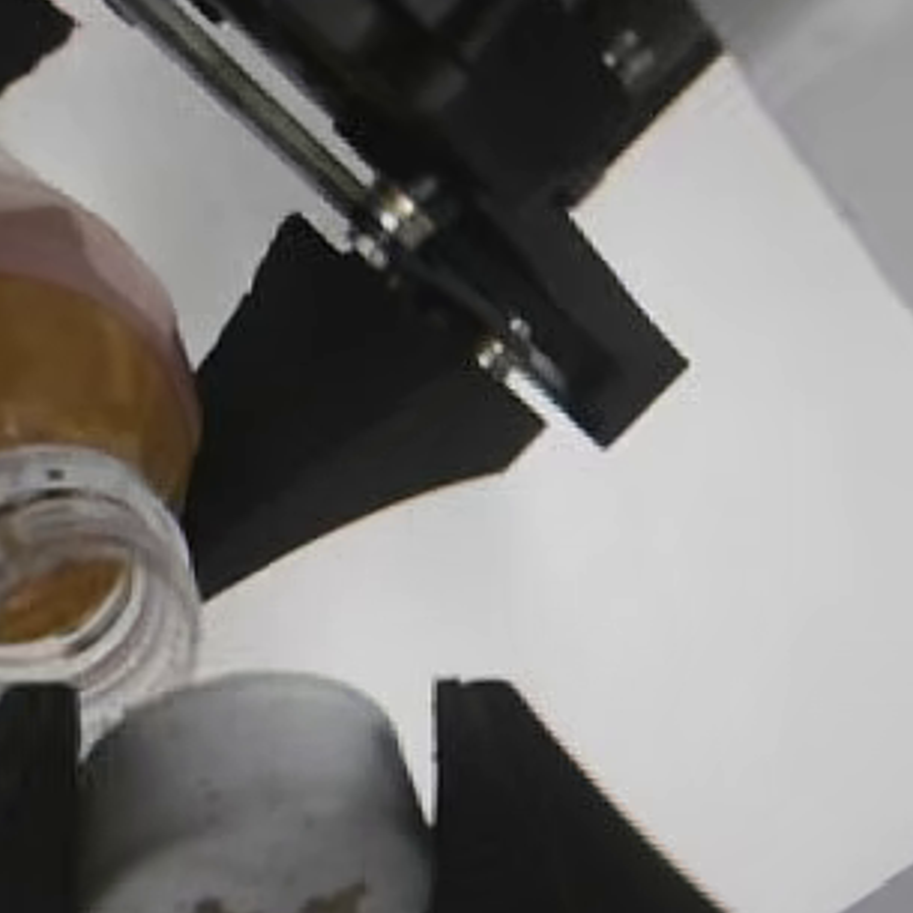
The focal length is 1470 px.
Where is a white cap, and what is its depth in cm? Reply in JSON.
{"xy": [255, 851], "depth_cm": 10.5}
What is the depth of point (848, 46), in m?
0.10
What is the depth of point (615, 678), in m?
0.45
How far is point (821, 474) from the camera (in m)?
0.45
